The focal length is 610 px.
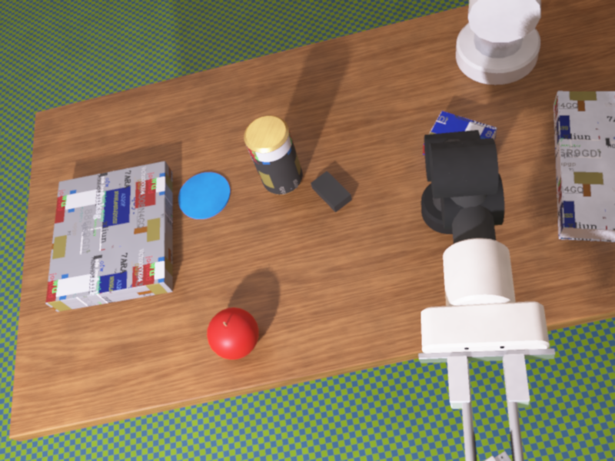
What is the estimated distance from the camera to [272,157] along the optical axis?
872 millimetres

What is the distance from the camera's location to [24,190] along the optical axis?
6.289ft

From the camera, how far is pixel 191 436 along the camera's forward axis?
4.793 ft

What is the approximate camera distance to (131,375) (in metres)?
0.863

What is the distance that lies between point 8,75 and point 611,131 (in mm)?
2033

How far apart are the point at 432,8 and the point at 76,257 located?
4.947 ft

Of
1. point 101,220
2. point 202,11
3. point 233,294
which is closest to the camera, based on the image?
point 233,294

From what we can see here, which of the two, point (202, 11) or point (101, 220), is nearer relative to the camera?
point (101, 220)

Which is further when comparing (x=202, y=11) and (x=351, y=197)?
(x=202, y=11)

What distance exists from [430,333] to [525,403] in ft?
0.360

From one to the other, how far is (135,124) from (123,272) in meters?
0.312

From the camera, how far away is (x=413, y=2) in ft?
6.609

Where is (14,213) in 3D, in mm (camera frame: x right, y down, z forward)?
(-900, -53, 1879)

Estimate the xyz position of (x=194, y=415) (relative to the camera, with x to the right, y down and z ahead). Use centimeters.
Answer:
(-27.6, 44.9, 148.5)

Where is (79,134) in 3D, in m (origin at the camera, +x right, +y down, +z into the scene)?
(-0.410, -0.174, 1.100)

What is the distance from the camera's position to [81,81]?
6.910ft

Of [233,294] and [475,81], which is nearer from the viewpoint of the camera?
[233,294]

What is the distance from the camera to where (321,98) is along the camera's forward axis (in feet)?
3.422

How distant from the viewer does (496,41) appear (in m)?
0.925

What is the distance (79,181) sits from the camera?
1.001 metres

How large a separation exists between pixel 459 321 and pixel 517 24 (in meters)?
0.499

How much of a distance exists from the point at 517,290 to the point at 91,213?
65.1cm

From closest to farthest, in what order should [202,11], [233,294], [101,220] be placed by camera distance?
[233,294], [101,220], [202,11]
